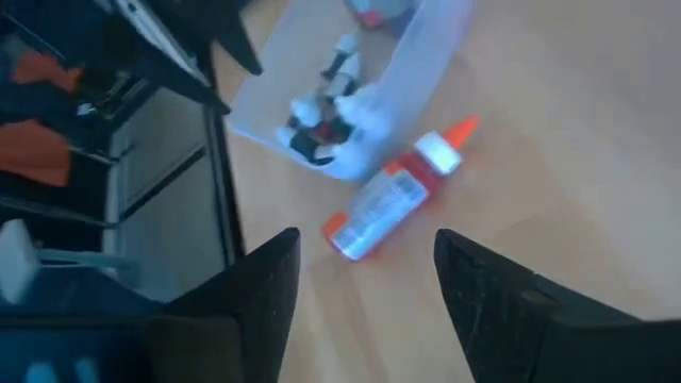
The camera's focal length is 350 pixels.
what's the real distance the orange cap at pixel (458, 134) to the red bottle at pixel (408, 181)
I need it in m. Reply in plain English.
The actual distance between the orange cap at pixel (458, 134) and the red bottle at pixel (408, 181) is close to 0.042 m.
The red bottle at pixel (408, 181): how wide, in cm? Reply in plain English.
From the image, the width of the red bottle at pixel (408, 181) is estimated at 3.0 cm.
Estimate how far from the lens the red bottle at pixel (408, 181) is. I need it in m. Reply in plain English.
From the lens, the red bottle at pixel (408, 181) is about 0.205 m away.
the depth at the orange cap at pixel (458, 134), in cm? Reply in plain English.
The depth of the orange cap at pixel (458, 134) is 20.8 cm.
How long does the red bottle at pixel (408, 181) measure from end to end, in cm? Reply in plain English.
The true length of the red bottle at pixel (408, 181), not its pixel size, is 11.7 cm.
